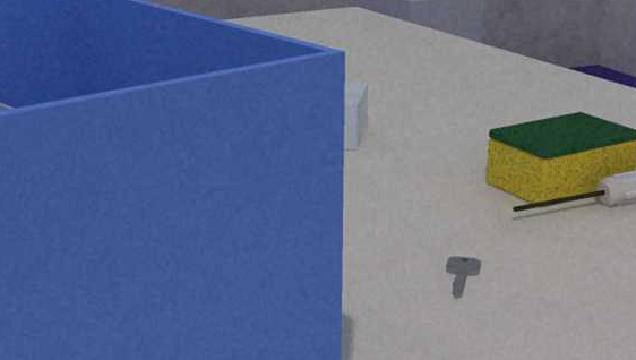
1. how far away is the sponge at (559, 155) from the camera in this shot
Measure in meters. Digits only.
0.660
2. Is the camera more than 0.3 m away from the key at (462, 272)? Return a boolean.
true
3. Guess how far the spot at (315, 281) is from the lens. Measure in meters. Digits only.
0.361
